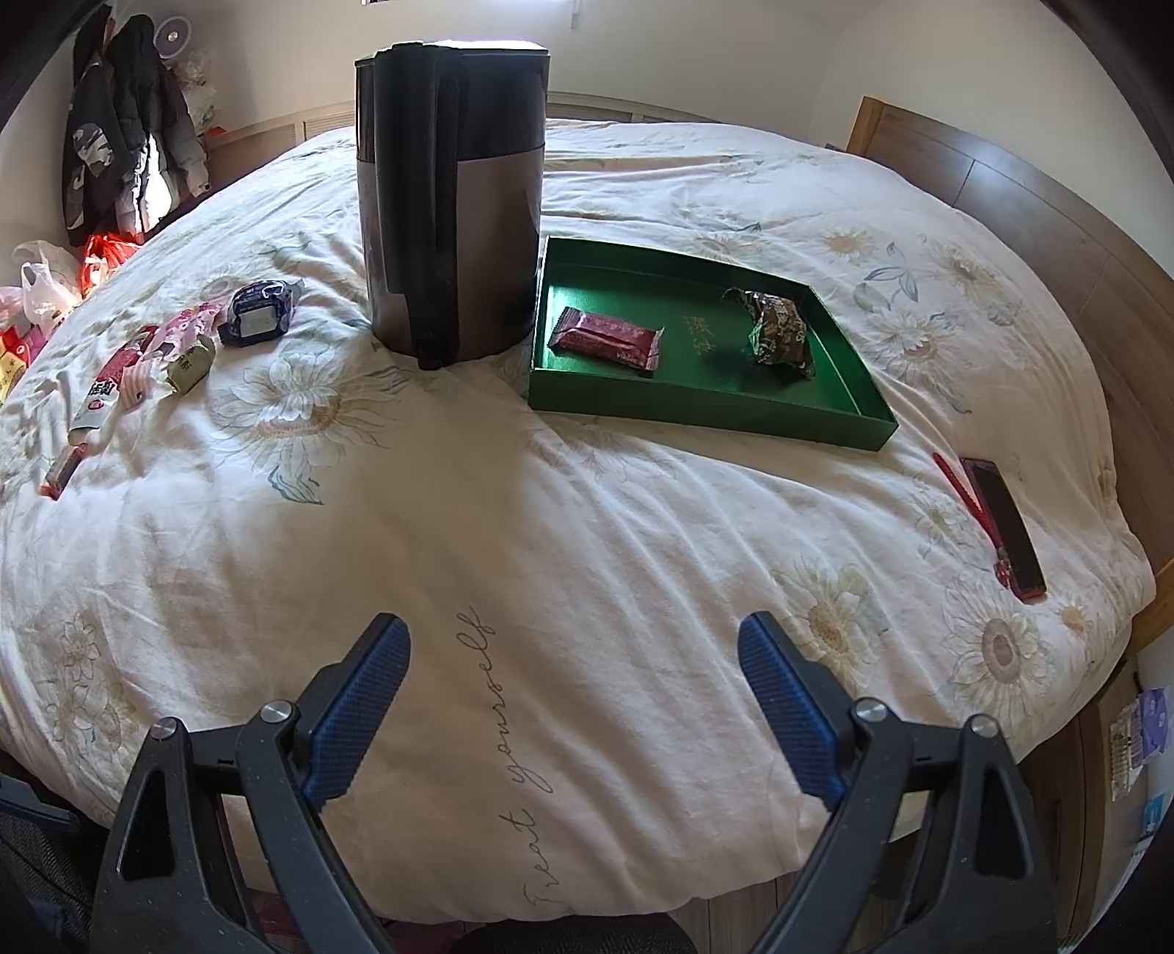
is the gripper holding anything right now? No, it's empty.
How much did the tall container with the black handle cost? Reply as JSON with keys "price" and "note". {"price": null, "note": "can't tell the price from a photo"}
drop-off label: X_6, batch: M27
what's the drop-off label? X_6
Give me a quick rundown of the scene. It's a bedroom, looking across a bed with a pale floral cover. Various things are laid out on the bed, including a dark container with a handle and some small wrapped items. Two gripper fingers with blue pads reach in from the bottom.
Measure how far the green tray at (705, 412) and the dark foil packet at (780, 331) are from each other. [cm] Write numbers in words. twelve centimetres
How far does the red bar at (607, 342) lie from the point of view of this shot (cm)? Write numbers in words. thirty-four centimetres
